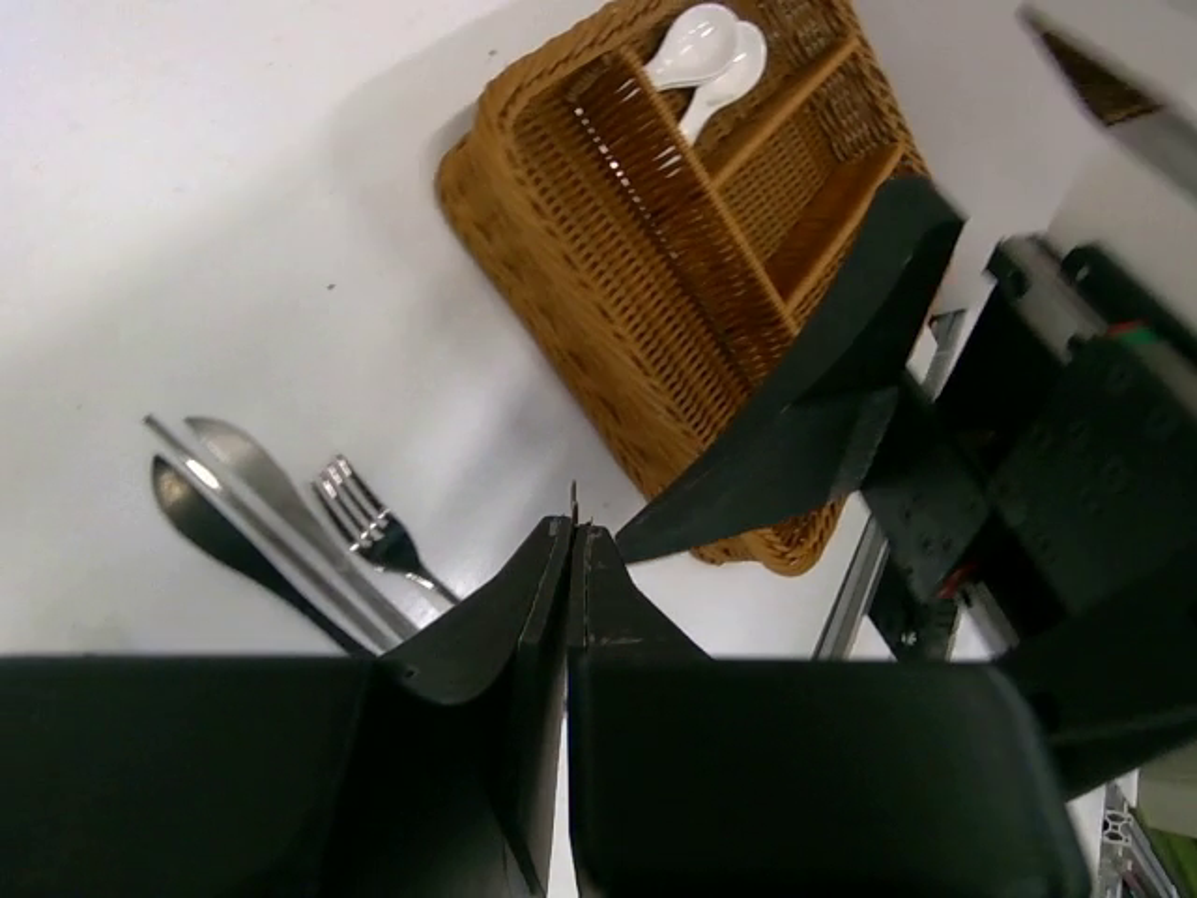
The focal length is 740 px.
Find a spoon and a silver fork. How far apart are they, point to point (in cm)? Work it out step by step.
Spoon: pixel (696, 51), depth ≈ 45.6 cm
Silver fork: pixel (376, 534), depth ≈ 30.5 cm
Difference in the image plane ≈ 32.4 cm
Depth difference = 45.6 - 30.5 = 15.1 cm
Distance = sqrt(difference in the image plane^2 + depth difference^2) = sqrt(32.4^2 + 15.1^2) = 35.7 cm
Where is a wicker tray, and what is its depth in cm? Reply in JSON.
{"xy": [663, 266], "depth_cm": 44.0}
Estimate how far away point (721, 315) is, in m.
0.449
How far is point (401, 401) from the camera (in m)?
0.323
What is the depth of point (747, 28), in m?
0.483
